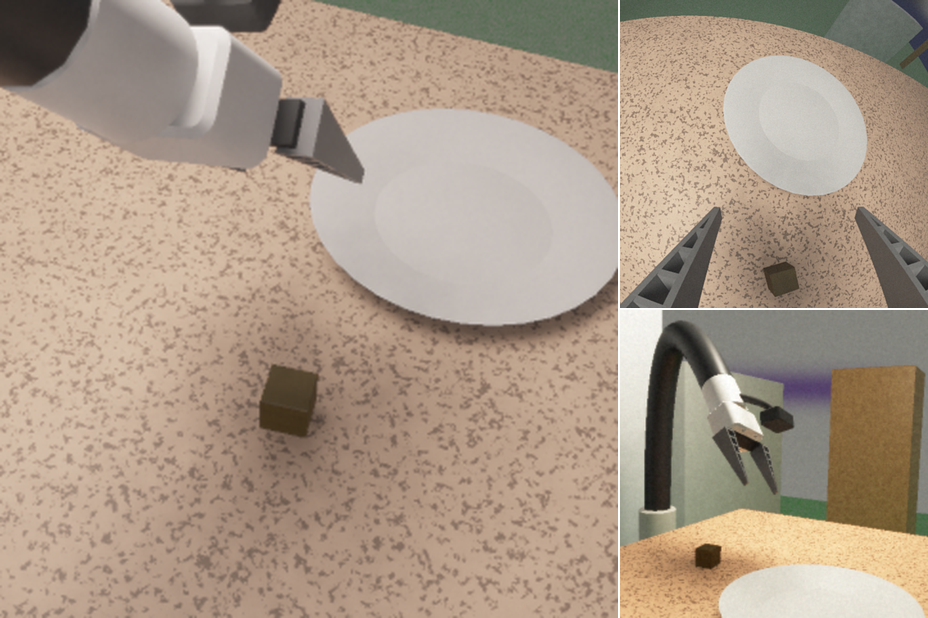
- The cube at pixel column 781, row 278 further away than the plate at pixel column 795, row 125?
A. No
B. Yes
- A
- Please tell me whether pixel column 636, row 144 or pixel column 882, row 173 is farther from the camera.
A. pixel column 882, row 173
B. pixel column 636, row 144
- A
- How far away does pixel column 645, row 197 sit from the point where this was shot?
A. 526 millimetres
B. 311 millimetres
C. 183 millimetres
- C
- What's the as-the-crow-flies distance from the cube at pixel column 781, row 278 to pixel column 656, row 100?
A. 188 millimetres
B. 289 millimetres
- B
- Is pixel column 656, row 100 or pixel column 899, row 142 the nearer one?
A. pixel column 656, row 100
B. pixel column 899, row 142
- A
